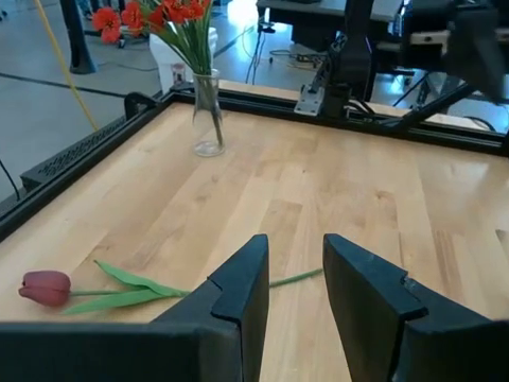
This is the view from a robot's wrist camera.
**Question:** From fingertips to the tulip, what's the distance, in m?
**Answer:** 0.345 m

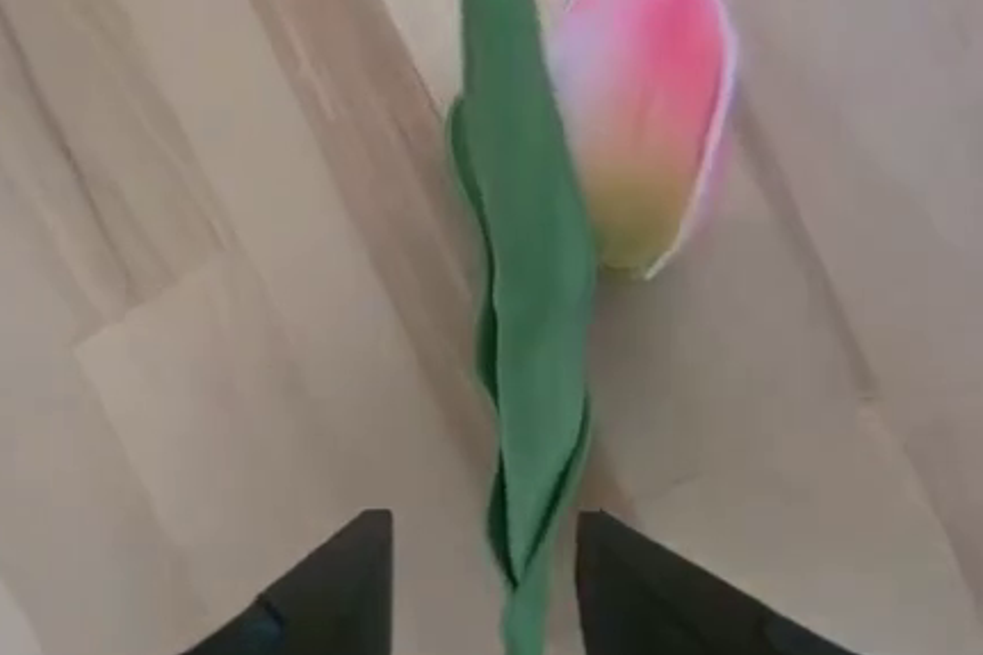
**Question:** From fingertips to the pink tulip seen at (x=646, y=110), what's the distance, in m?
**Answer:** 0.065 m

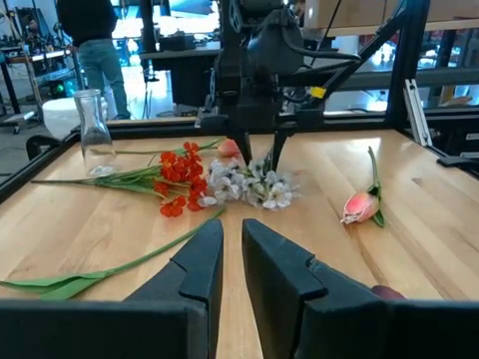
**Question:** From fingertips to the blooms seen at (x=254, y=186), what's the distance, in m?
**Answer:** 0.351 m

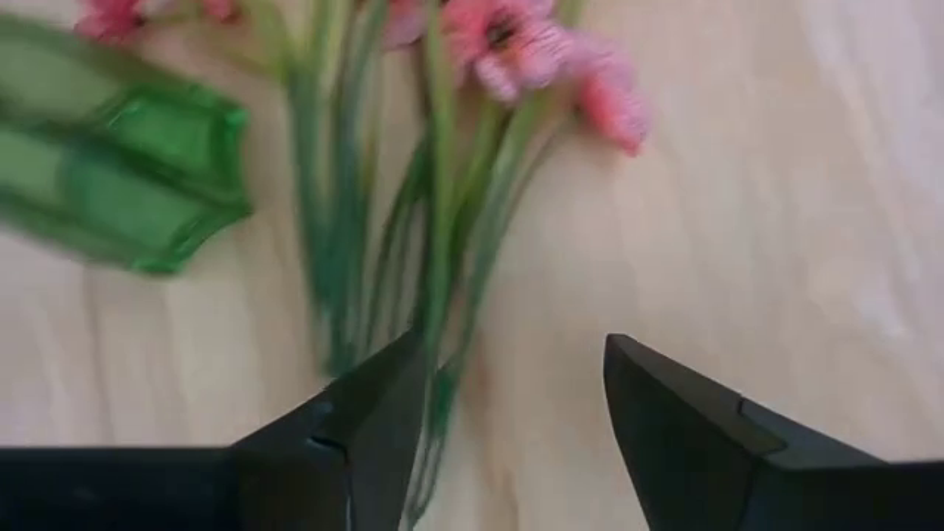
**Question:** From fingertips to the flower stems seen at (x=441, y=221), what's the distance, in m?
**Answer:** 0.047 m

